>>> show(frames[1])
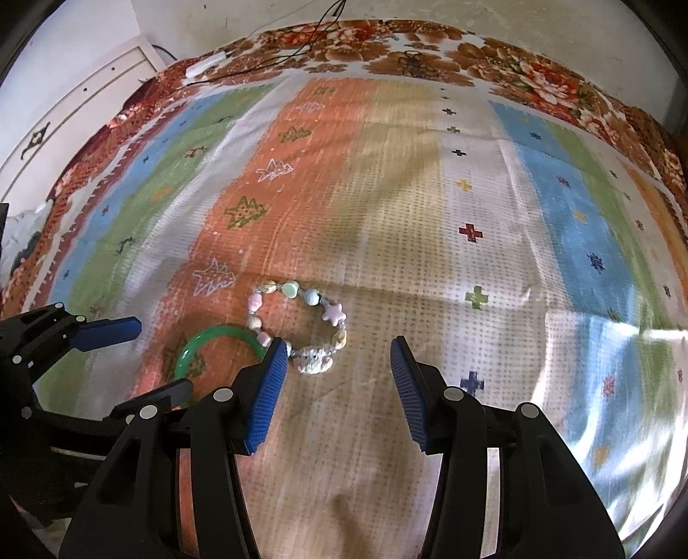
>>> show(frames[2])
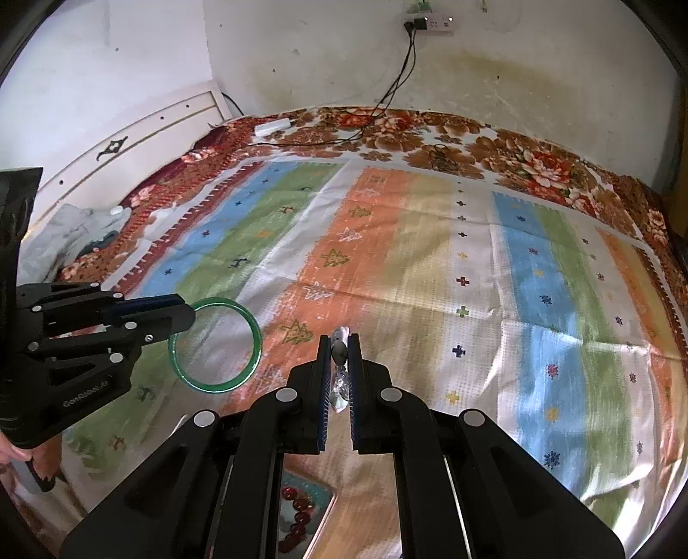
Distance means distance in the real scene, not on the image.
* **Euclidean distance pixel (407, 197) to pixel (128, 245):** 0.640m
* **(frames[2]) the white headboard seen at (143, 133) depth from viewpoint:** 0.663m
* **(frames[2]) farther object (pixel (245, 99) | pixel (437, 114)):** pixel (245, 99)
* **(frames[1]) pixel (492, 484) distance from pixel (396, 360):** 0.107m
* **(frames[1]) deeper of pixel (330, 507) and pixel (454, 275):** pixel (454, 275)
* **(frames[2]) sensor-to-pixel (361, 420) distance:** 0.066m
